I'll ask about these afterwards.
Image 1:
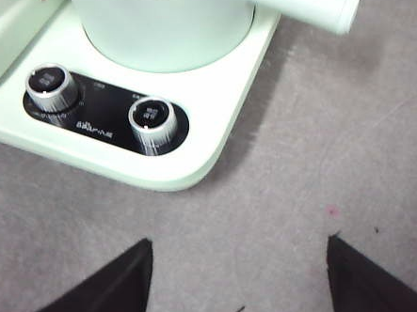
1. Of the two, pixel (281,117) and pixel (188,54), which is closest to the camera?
Pixel (188,54).
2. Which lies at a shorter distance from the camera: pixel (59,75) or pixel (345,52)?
Pixel (59,75).
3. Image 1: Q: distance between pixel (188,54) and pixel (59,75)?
9.8 cm.
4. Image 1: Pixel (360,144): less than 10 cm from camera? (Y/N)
N.
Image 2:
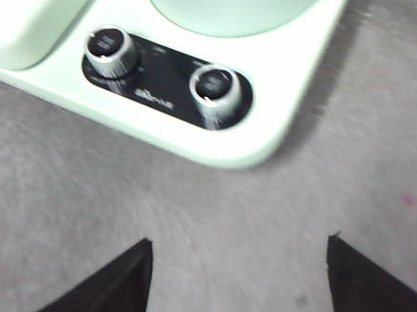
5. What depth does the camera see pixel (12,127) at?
37.9 cm.
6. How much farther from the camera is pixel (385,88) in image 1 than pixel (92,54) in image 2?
9.7 cm.
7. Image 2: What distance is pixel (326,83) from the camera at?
35.4 cm.
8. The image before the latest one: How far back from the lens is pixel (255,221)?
34.4 cm.
